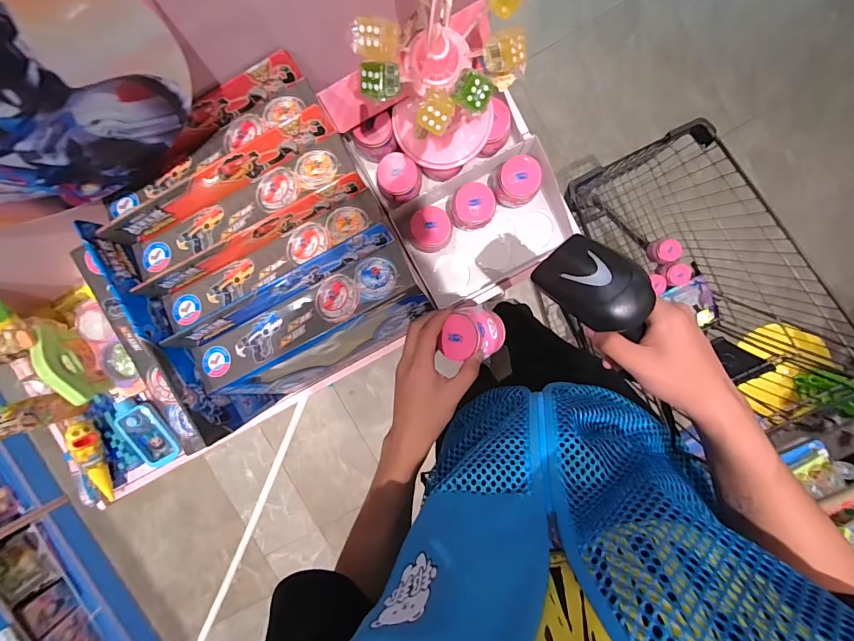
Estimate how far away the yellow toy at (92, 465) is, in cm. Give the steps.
Endpoints: (81, 417), (108, 503)
True size ≈ 14.3 cm
Size in pixels = √((108 - 81)² + (503 - 417)²) = 90 px
Focal length ≈ 400 px
Distance from the camera = focal length · true size / size in pixels = 400 · 14.3 / 90 = 63.6 cm
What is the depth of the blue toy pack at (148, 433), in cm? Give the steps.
Endpoints: (118, 402), (172, 461)
True size ≈ 13.3 cm
Size in pixels = √((172 - 118)² + (461 - 402)²) = 80 px
Distance from the camera = focal length · true size / size in pixels = 400 · 13.3 / 80 = 66.5 cm
